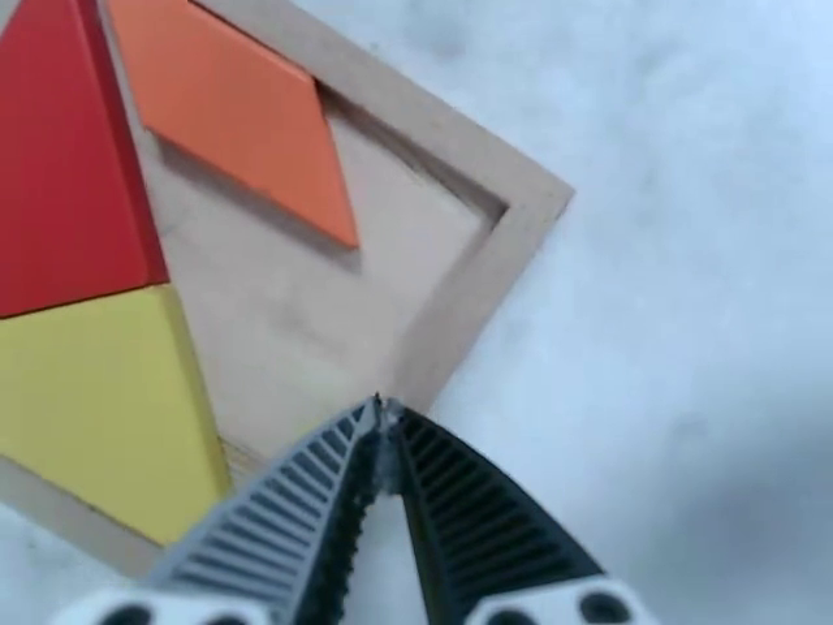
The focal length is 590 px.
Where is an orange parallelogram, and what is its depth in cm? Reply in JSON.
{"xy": [240, 112], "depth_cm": 11.1}
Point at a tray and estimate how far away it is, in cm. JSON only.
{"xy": [514, 229], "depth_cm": 11.5}
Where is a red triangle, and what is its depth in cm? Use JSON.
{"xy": [65, 156], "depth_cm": 11.3}
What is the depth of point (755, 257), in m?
0.117
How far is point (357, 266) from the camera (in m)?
0.119
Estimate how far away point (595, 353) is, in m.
0.122
